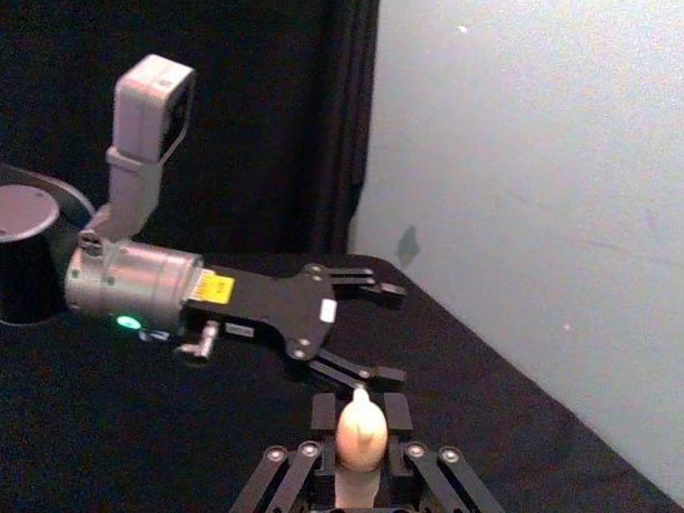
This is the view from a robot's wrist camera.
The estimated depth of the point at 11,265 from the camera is 0.300 m.
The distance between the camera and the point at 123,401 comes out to 0.430 m.
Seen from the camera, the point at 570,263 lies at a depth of 0.498 m.
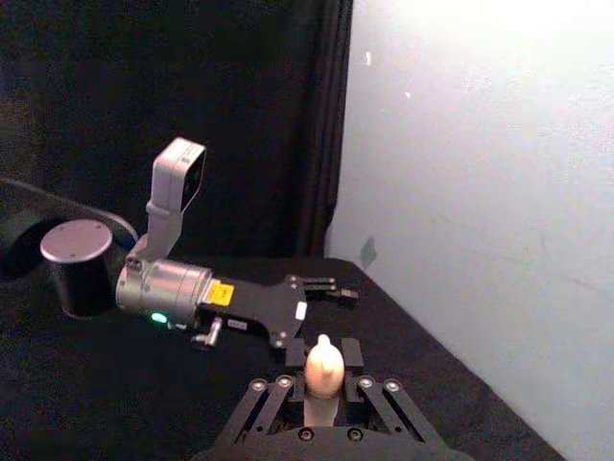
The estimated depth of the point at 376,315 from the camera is 0.644 m.
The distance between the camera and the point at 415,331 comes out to 0.601 m.
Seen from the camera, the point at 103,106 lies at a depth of 0.761 m.
